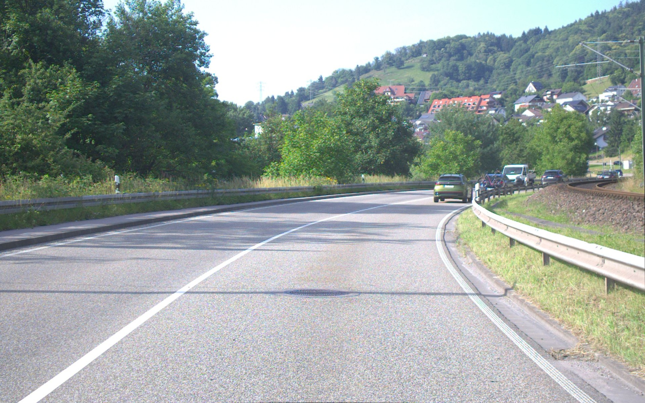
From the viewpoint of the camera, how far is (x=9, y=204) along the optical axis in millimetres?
26018

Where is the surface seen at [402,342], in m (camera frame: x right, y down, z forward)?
(0.78, 1.36, 10.87)

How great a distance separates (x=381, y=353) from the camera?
10.2 metres

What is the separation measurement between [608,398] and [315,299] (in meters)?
6.21

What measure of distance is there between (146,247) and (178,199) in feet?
59.9

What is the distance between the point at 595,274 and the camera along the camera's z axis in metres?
14.2

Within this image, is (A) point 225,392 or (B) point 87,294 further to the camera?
(B) point 87,294

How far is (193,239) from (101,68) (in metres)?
19.8

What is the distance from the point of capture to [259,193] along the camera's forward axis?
53041mm

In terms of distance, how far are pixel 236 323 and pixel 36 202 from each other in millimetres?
16806

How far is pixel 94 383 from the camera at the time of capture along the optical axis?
8.44 meters

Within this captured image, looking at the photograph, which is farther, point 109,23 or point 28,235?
point 109,23

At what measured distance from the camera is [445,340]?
11.1m

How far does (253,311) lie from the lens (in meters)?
13.0

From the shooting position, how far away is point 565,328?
11521mm

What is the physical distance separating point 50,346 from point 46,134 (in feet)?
92.9

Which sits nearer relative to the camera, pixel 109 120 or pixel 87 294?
pixel 87 294

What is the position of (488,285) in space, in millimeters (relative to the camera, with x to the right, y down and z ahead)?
(2462, 1275, 16810)

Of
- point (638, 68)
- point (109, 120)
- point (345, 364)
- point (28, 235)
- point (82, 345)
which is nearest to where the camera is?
point (345, 364)

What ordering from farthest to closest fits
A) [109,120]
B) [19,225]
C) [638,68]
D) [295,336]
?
[638,68]
[109,120]
[19,225]
[295,336]

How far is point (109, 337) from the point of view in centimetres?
1068

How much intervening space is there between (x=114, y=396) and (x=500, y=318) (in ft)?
19.2

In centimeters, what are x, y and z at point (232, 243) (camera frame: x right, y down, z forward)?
(-189, 98, 2473)
